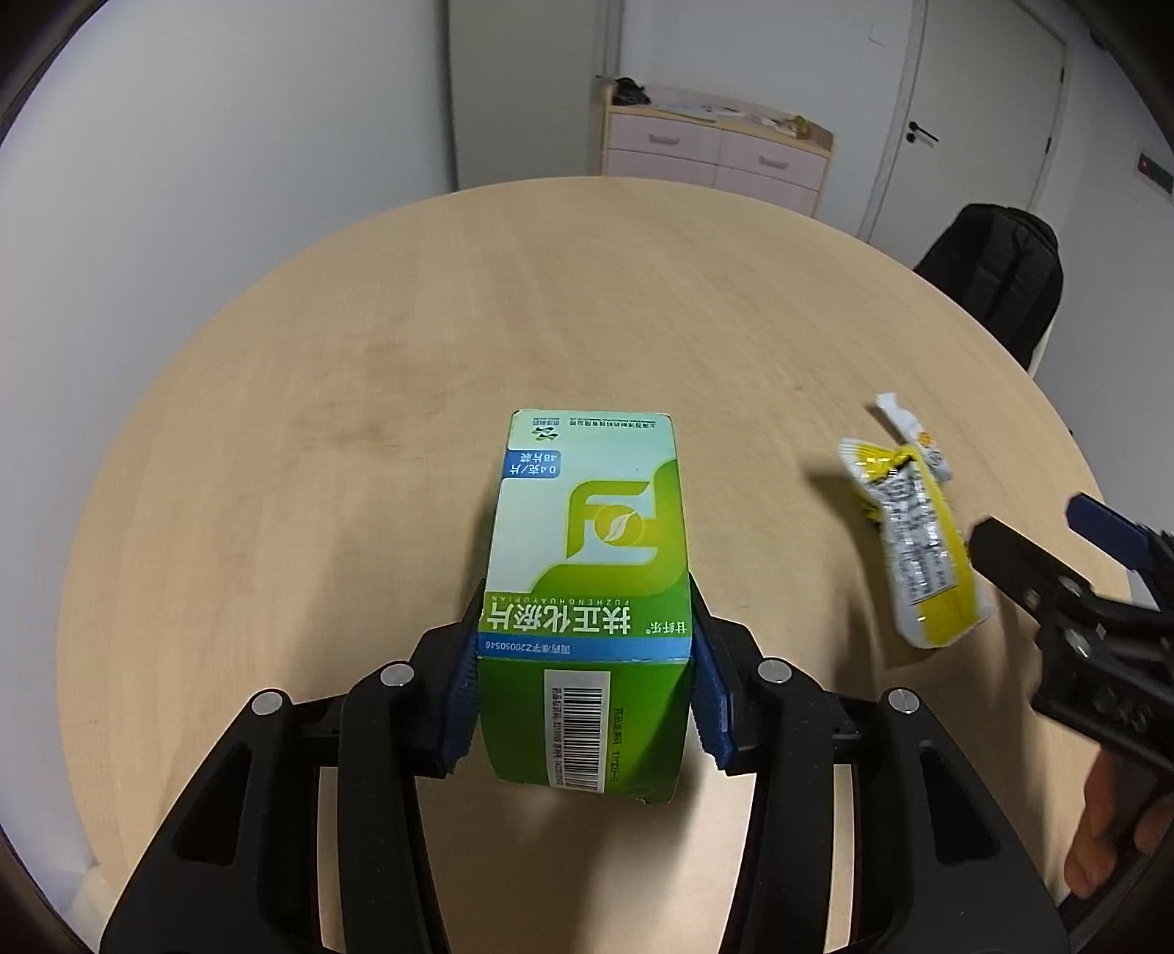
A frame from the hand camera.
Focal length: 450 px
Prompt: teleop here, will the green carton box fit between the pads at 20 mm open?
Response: no

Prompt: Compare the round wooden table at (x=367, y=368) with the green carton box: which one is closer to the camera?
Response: the green carton box

